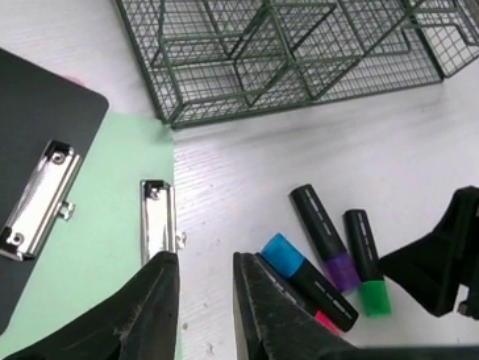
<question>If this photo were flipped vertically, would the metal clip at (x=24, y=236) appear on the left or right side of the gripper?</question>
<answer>Left</answer>
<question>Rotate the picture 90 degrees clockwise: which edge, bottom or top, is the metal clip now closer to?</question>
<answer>Top</answer>
